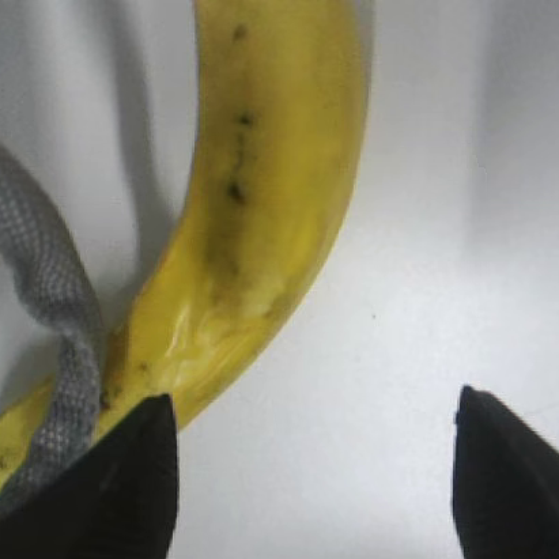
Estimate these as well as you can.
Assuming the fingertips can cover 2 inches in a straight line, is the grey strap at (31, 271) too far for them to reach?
yep
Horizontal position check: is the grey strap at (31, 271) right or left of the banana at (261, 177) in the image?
left
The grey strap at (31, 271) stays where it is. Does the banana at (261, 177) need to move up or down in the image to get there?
down
